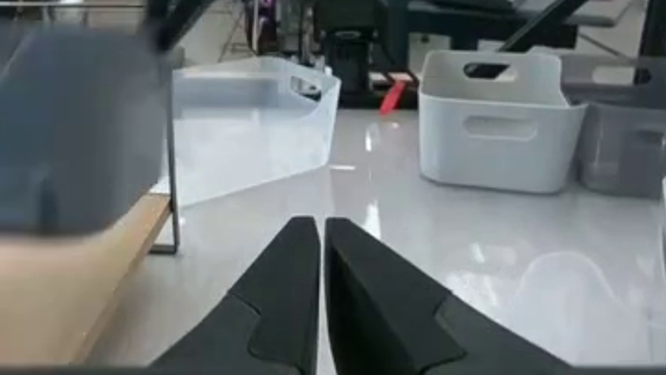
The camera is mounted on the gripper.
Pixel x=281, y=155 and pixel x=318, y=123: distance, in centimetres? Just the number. 5.8
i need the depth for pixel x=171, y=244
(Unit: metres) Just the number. 0.388
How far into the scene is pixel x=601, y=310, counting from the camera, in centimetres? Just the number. 35.9
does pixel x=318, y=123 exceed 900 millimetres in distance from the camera no
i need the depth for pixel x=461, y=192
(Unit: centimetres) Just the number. 47.0
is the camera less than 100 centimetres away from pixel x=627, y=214 yes
